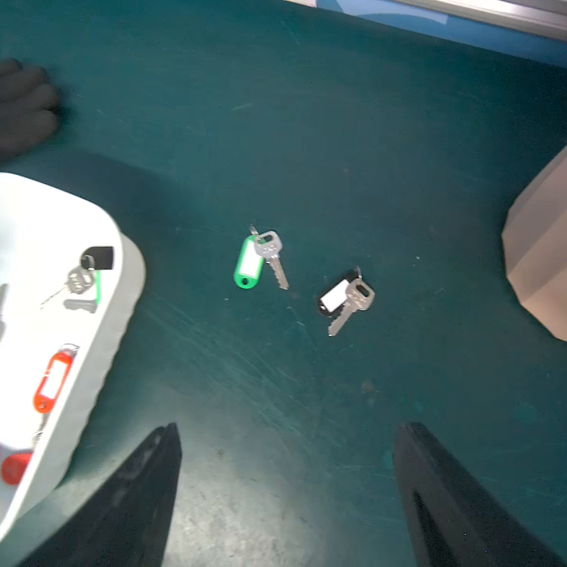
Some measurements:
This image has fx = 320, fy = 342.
Input: Is the green-tagged key to be moved right or left in the image to line up with the gripper, which stays still?
Output: right
Input: Quick check: if the gripper pushes 0.09 m straight ahead, do the fingertips go beyond the green-tagged key?
Output: no
